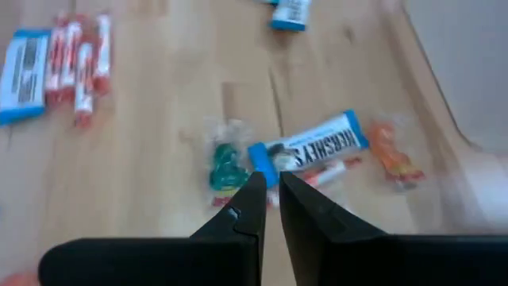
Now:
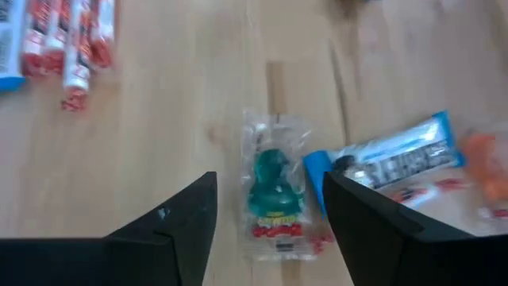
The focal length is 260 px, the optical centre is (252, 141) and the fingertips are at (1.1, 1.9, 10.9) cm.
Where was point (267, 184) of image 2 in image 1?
[222, 168]
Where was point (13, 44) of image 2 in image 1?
[38, 84]
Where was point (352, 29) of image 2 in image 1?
[285, 56]
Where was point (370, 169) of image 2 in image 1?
[295, 153]
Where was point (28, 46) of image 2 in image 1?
[48, 84]
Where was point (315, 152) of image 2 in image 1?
[257, 144]
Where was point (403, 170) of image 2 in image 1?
[320, 152]
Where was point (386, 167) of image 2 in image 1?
[306, 150]
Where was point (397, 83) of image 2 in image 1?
[318, 91]
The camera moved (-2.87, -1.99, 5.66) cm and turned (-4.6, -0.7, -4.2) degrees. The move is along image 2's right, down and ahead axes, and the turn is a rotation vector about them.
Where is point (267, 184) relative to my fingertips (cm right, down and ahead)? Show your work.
In image 1: (222, 168)
Lens distortion: small
Corrected for the turn = (222, 168) rotated by (4.6, 0.7, 4.2) degrees = (224, 145)
Shift in x = 224 - 267 = -43 px
Pixels from centre = 224 - 252 = -28 px
Depth = (focal length × move right - pixels from centre × move ahead) / shift = (260 × (-2.87) - (-28) × 5.66) / (-43) = (-746.2 - (-158.48)) / (-43) = -587.72 / (-43) = 13.7 cm
Right of the camera = (x - centre x) × depth / focal length = (267 - 252) × 13.7 / 260 = 0.8 cm
Down from the camera = (y - centre y) × depth / focal length = (184 - 141) × 13.7 / 260 = 2.3 cm
Offset = (right, down, depth) - fingertips = (0.8, 2.3, 13.7) - (1.1, 1.9, 10.9) = (-0.3, 0.4, 2.8) cm
Between the fingers? no
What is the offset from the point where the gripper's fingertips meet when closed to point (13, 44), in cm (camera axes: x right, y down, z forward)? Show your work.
In image 1: (38, 84)
Lens distortion: small, but the parallax is too slight for a reliable depth
Estimated depth ≈ 14.5 cm
Right of the camera ≈ -13.5 cm
Down from the camera ≈ -5.5 cm
Offset = (right, down, depth) - fingertips = (-13.5, -5.5, 14.5) - (1.1, 1.9, 10.9) = (-14.6, -7.4, 3.6) cm
Between the fingers? no
